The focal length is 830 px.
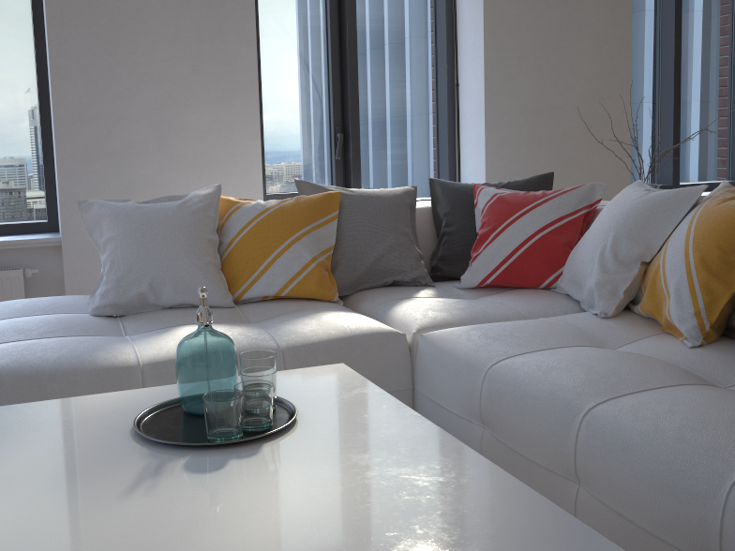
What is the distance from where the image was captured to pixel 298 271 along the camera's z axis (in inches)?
119

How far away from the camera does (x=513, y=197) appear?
326 cm

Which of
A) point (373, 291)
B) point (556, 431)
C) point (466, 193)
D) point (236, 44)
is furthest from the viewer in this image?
point (236, 44)

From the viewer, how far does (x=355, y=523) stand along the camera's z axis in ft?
4.02

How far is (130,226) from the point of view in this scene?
295cm

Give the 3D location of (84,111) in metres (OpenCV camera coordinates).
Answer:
(-1.34, -0.78, 3.86)

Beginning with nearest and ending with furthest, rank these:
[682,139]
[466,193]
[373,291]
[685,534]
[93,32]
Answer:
[685,534], [373,291], [466,193], [93,32], [682,139]

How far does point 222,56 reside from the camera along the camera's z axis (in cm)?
407

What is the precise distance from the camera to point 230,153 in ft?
13.6

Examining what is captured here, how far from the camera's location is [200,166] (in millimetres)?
4103

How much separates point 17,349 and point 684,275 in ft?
6.25

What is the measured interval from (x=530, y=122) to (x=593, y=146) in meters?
0.46

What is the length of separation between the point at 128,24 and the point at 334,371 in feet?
8.40

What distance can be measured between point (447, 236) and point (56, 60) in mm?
1997

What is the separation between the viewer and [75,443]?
1.58 meters

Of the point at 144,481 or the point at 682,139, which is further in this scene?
the point at 682,139

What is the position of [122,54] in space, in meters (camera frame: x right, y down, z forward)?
(-1.17, -1.06, 3.89)

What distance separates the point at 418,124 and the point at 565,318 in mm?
2633

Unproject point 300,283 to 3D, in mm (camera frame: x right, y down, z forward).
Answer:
(-244, 29, 3010)

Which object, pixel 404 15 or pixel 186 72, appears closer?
pixel 186 72

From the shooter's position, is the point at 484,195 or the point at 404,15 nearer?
the point at 484,195

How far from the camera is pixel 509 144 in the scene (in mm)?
4749

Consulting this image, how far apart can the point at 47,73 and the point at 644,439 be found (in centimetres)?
350
